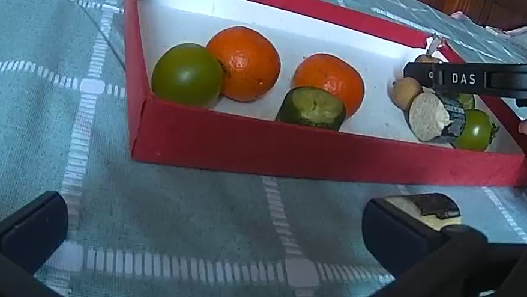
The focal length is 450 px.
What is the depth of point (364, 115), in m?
0.30
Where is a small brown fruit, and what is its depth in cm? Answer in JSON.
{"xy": [406, 92], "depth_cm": 31.6}
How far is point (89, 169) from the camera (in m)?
0.18
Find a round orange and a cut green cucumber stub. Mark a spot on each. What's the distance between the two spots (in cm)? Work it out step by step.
Round orange: at (244, 62), depth ≈ 23.7 cm
Cut green cucumber stub: at (312, 109), depth ≈ 21.6 cm
Offset in the image plane ≈ 4.0 cm
Depth offset = 23.7 − 21.6 = 2.1 cm
Straight-line distance = √(offset in the image plane² + depth offset²) = √(4.0² + 2.1²) = 4.5 cm
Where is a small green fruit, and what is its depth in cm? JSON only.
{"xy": [474, 130], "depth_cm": 28.4}
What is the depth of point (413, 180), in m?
0.24
